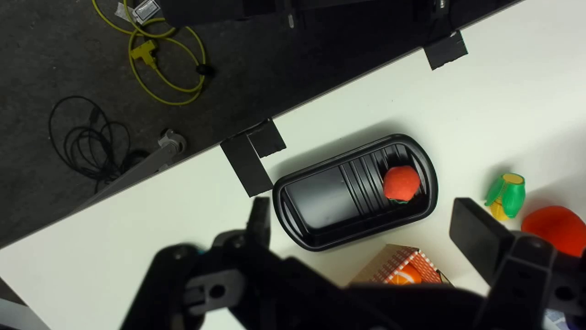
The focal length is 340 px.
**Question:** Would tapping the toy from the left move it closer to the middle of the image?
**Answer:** no

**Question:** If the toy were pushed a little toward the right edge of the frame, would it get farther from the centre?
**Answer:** yes

